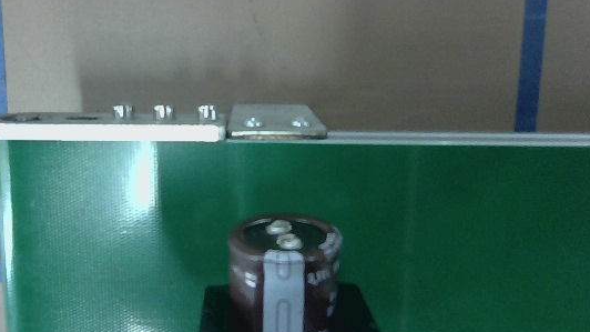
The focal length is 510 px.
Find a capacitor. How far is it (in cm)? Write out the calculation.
Location: (283, 253)
Edges: (232, 305), (334, 305)
Size in the image = 334 - 232 = 102 px
Physical size ≈ 2.6 cm
Depth = focal length * physical size / size in the image = 510 * 2.6 / 102 = 13.0 cm
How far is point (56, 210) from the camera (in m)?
0.174
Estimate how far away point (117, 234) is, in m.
0.176
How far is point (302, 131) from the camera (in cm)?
17.0
